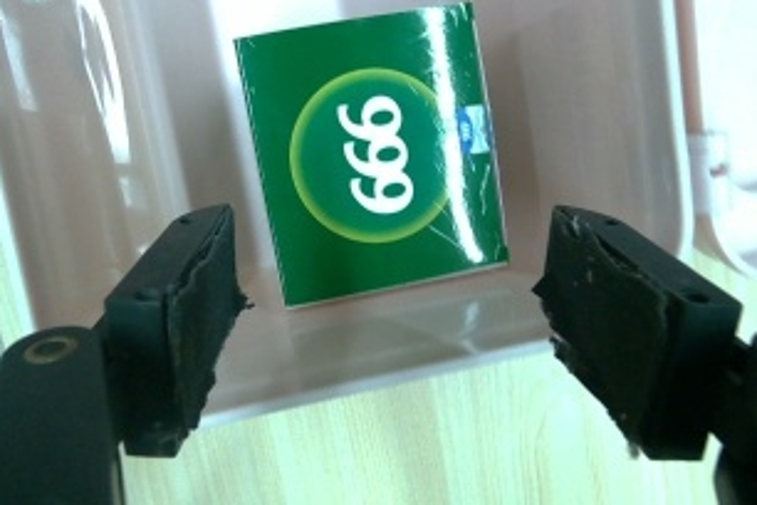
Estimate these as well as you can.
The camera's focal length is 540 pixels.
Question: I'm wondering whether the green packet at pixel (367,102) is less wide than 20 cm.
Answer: yes

